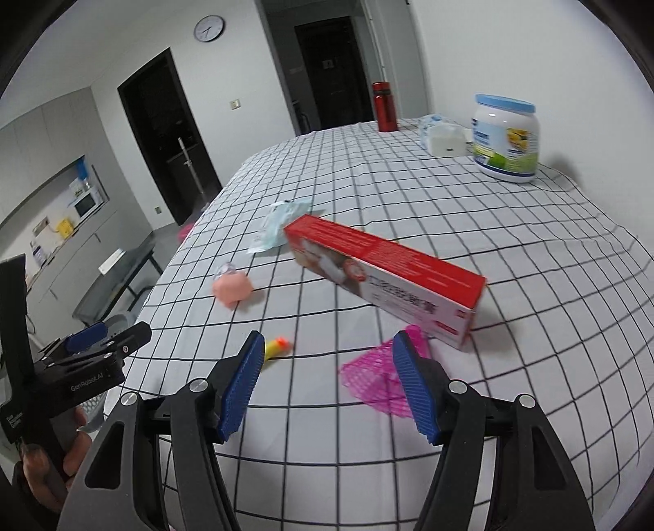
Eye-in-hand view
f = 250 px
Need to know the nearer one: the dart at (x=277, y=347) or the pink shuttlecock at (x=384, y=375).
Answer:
pink shuttlecock
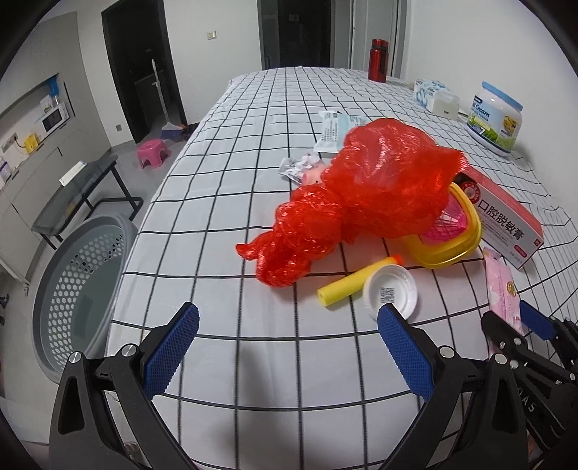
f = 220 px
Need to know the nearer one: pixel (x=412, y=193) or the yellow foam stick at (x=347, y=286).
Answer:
pixel (x=412, y=193)
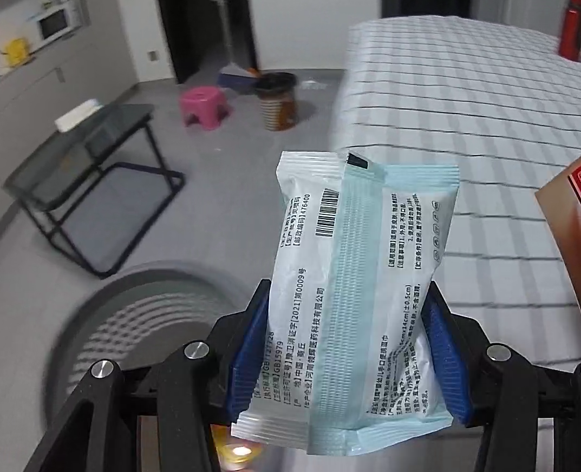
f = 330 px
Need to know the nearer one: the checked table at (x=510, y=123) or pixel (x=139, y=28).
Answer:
checked table at (x=510, y=123)
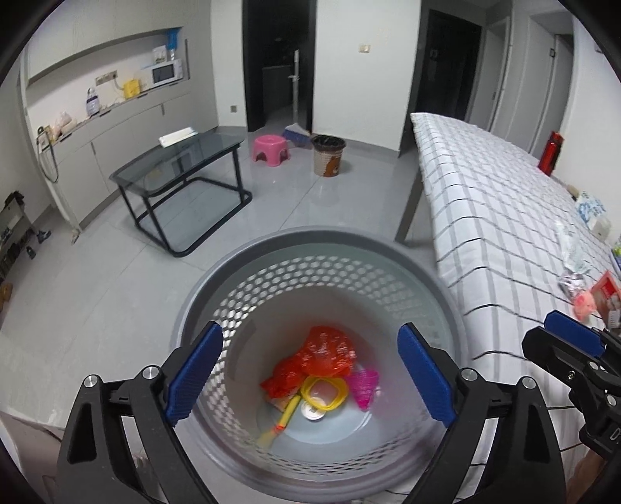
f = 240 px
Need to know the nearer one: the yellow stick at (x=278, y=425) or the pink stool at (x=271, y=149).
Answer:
yellow stick
